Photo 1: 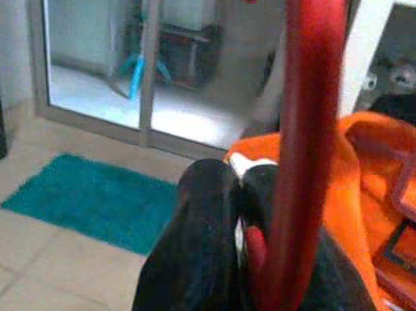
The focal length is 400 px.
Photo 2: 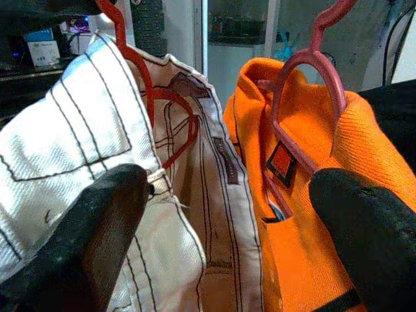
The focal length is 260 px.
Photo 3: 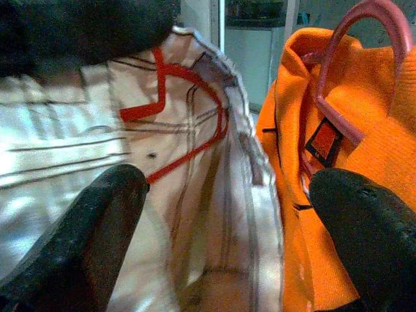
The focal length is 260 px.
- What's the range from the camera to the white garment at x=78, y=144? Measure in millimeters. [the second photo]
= 107
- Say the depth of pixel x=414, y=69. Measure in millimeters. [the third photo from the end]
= 861
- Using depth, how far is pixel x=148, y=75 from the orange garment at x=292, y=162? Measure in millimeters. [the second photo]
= 115
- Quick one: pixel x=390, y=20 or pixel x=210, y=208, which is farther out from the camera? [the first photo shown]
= pixel x=390, y=20
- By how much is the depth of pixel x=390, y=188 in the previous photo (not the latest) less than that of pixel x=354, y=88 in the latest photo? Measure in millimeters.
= 76
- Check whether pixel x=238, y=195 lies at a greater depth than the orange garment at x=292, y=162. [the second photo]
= Yes.
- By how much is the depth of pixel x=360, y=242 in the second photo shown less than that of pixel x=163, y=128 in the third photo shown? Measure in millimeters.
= 118
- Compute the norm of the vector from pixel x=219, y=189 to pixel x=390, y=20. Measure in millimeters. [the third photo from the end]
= 850
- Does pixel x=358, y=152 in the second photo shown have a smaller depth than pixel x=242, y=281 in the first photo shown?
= No.
